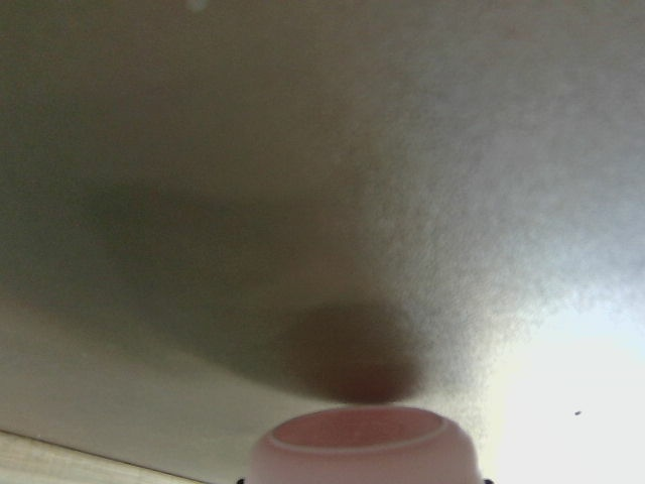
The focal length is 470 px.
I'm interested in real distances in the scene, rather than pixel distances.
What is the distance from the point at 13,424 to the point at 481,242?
0.216 m

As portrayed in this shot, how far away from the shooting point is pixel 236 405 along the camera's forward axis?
6.01 inches

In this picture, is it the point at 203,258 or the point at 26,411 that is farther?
the point at 26,411

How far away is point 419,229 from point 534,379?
7.5cm

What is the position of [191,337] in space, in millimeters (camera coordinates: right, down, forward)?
(-30, 22, 105)

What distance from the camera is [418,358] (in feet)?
0.358

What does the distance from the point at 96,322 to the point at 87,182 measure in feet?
0.164

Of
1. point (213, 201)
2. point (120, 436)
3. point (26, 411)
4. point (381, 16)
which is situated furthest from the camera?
point (120, 436)

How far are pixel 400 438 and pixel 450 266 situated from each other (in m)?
0.056

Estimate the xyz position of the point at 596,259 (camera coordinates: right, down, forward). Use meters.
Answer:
(0.041, 0.003, 0.071)

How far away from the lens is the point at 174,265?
7.8 centimetres

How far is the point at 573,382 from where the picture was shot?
0.118 meters

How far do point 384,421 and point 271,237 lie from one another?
72 millimetres

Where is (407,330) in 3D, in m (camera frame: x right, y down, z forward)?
(0.017, 0.018, 0.096)

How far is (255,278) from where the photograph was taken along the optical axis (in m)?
0.081

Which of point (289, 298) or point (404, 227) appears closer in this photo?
point (404, 227)

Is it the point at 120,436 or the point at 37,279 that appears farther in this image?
the point at 120,436

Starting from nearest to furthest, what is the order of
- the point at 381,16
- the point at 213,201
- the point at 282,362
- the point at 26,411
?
the point at 381,16
the point at 213,201
the point at 282,362
the point at 26,411

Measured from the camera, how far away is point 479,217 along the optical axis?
63 mm

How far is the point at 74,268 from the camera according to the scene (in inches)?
3.20

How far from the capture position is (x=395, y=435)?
0.113m

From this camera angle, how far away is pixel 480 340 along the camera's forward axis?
0.324ft
